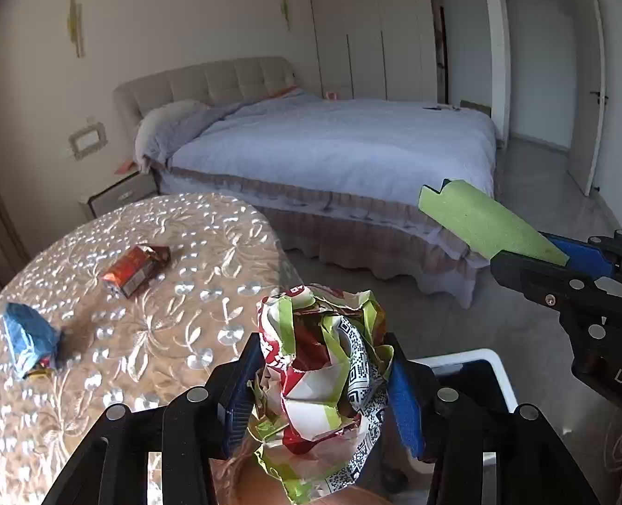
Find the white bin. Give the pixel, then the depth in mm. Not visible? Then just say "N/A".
[495, 370], 397 millimetres
